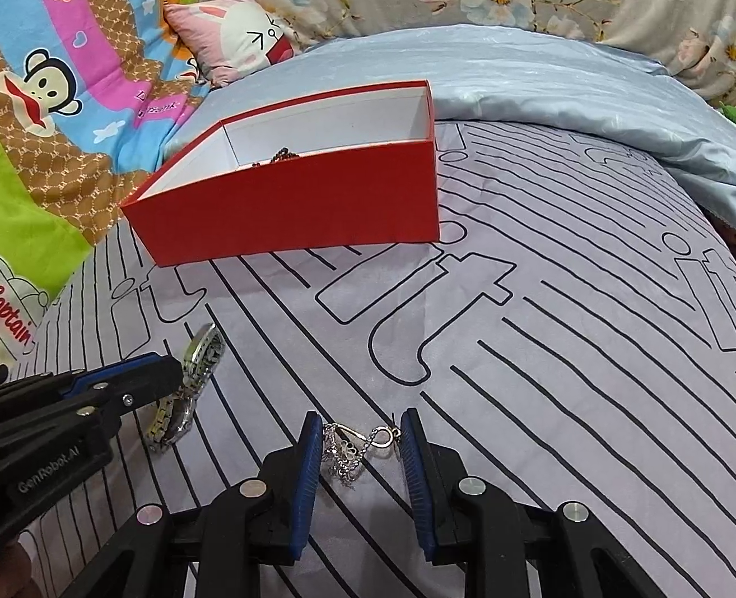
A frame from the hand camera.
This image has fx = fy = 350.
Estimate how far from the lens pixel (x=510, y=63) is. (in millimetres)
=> It's roughly 483 mm from the lens.
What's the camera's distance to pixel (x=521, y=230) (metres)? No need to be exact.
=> About 0.20 m from the camera.
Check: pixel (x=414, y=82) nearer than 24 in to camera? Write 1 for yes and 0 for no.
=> 1
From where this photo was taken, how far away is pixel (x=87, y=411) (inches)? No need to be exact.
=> Close to 3 in.
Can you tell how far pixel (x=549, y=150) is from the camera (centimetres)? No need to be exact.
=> Maybe 28 cm.
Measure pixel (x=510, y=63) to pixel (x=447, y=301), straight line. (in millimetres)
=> They're about 573 mm apart.
